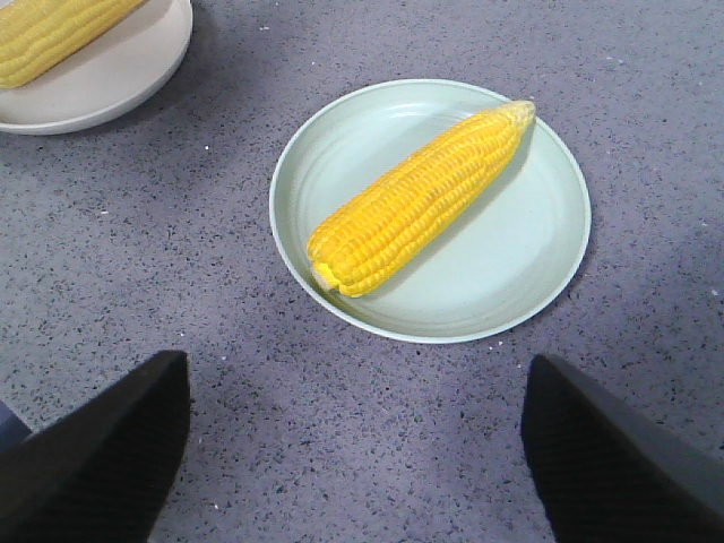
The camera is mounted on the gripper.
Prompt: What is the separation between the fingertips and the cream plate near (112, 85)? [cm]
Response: 35.9

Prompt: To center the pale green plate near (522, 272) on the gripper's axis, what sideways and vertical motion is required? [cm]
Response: right 9.2, then down 5.3

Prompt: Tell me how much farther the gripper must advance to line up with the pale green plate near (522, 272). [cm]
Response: 18.9

